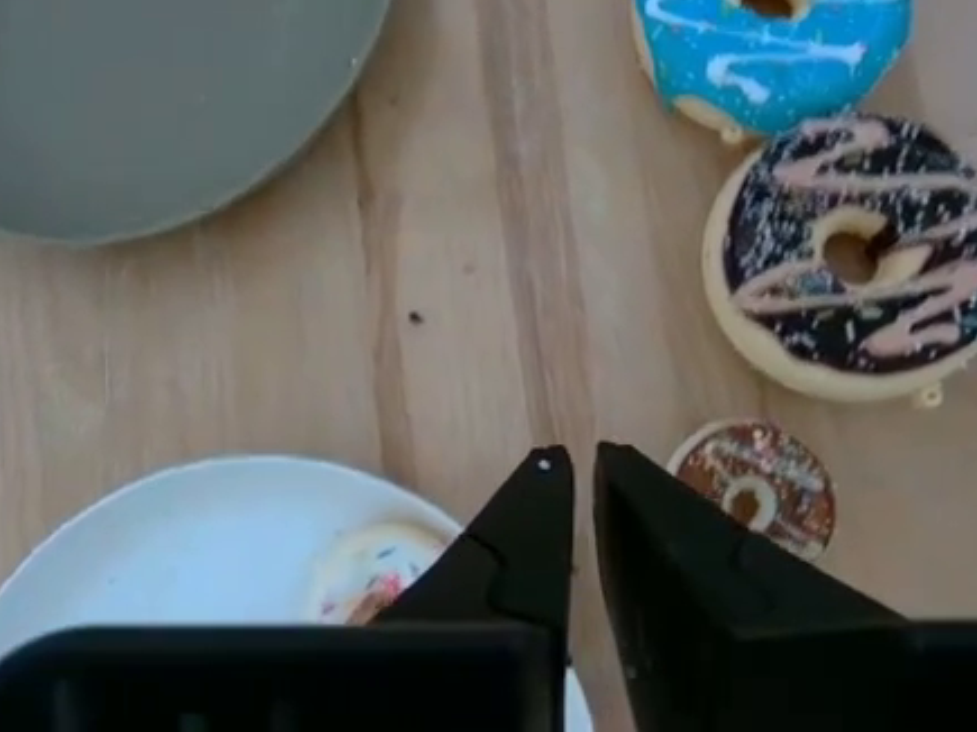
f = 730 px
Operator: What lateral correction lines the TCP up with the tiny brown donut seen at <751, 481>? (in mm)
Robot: 57 mm right.
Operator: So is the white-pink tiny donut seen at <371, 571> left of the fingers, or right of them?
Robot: Left.
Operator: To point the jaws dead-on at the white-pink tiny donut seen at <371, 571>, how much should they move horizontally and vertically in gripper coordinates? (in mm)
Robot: 48 mm left, then 77 mm down.
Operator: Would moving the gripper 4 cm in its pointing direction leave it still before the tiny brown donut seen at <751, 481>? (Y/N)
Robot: Y.
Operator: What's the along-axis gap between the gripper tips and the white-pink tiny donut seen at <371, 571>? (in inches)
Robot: Approx. 2.9 in.
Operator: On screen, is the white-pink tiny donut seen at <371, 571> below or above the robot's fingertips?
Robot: Below.
